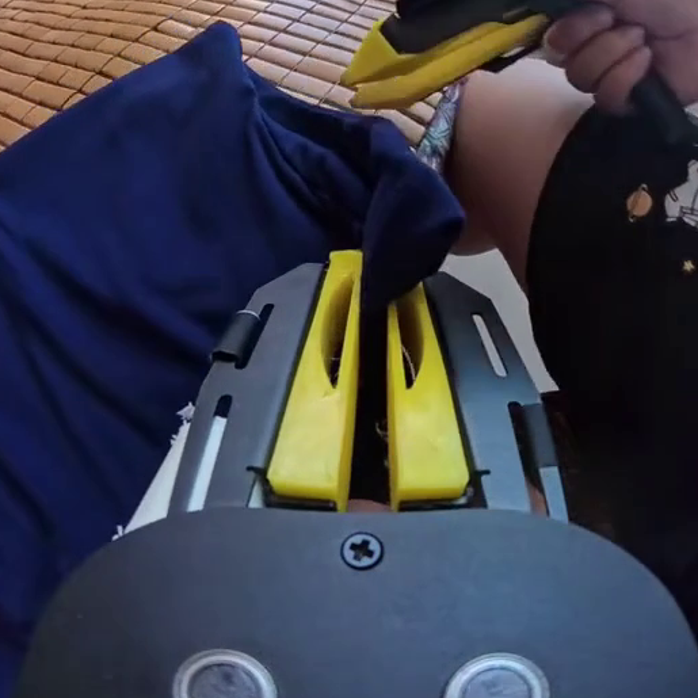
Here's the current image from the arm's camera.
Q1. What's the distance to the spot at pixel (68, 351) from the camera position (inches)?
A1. Around 6.5 in.

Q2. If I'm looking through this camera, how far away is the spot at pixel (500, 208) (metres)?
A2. Around 0.248 m.

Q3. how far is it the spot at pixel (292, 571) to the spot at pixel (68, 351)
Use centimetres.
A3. Around 17.5 cm.

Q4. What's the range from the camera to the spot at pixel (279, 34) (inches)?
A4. Around 9.7 in.

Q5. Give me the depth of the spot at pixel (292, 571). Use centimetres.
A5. Around 5.3 cm.

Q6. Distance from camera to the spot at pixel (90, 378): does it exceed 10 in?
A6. No.

